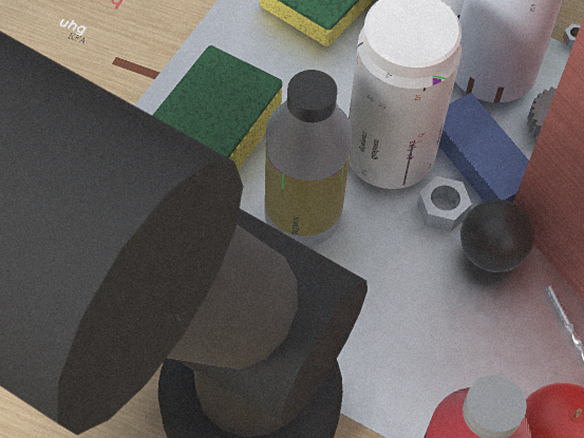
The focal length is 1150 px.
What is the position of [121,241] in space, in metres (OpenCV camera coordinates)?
(-0.041, 0.005, 0.281)

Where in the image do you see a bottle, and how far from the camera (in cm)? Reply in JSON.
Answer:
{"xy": [307, 159], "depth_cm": 71.0}

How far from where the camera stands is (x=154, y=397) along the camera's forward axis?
0.74 meters

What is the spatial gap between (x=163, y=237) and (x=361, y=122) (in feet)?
1.58

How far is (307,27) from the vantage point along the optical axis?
2.902 ft

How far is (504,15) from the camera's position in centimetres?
77.7

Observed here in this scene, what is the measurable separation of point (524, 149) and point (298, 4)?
0.663 ft

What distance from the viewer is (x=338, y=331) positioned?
1.997 ft

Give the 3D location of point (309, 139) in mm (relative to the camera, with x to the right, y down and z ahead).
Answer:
(11, -48, 702)

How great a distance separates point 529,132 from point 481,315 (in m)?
0.16

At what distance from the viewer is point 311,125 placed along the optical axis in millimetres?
696

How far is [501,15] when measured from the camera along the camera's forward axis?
779 mm

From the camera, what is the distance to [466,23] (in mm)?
816

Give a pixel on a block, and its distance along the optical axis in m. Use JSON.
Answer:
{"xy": [482, 150], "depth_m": 0.820}

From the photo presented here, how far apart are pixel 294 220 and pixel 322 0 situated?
20.0 cm

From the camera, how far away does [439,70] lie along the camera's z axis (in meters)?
0.71
